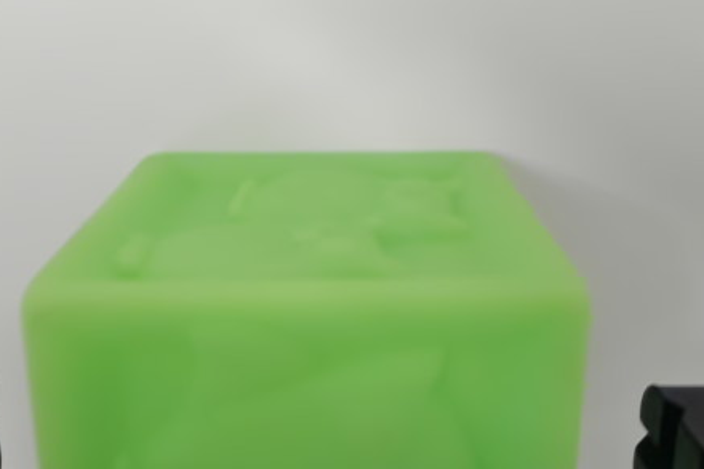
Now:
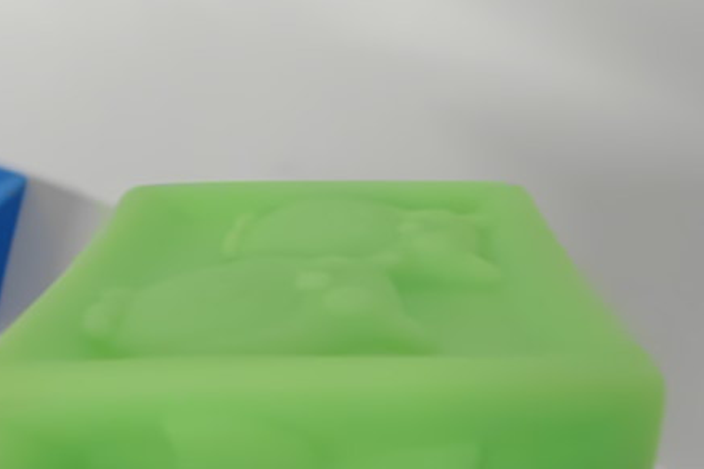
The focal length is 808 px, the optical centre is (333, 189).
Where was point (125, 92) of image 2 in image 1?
out of view
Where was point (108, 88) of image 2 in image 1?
out of view
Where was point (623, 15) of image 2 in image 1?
[495, 149]
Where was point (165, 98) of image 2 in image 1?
out of view
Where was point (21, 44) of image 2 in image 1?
out of view
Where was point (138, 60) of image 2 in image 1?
out of view
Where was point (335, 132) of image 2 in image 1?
out of view
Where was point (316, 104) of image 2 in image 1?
out of view
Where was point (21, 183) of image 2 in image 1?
out of view
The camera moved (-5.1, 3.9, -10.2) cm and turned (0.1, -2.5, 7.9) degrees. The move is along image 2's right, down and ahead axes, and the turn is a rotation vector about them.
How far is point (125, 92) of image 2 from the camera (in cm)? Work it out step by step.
Same point in image 1: out of view, so can't triangulate
Depth by eye ≈ 23.4 cm
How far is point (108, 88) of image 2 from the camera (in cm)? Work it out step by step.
Same point in image 1: out of view, so can't triangulate
Depth by eye ≈ 23.4 cm
